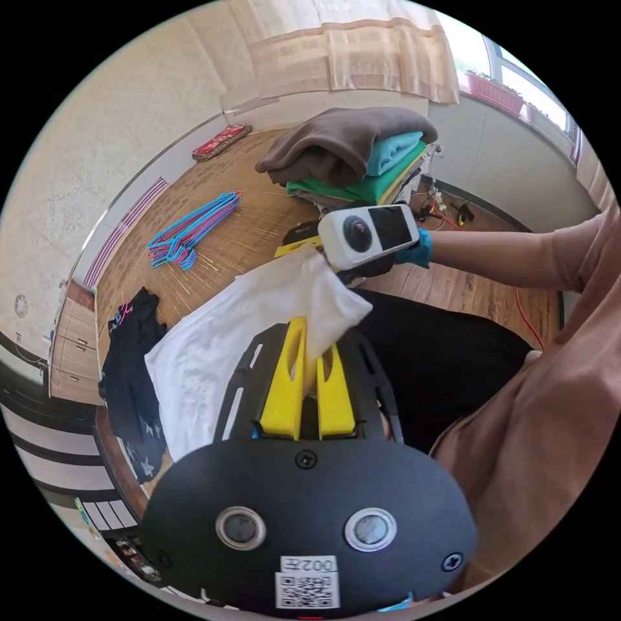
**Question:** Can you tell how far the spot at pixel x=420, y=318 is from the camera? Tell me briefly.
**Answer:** Depth: 27.6cm.

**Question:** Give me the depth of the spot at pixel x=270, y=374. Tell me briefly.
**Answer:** Somewhere near 8.0cm.

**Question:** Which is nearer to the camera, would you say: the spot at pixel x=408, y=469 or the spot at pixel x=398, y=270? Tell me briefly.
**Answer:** The spot at pixel x=408, y=469, by the look of it.

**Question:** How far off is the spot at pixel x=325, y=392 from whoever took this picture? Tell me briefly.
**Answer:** Somewhere near 7.4cm.

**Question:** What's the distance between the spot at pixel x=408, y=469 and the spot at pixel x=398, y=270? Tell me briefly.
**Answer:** I get 118.7cm.

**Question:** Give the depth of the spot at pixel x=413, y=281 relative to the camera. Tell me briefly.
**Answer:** 102.2cm from the camera.

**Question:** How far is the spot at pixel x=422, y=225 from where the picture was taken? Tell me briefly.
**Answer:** I'd estimate 111.4cm.

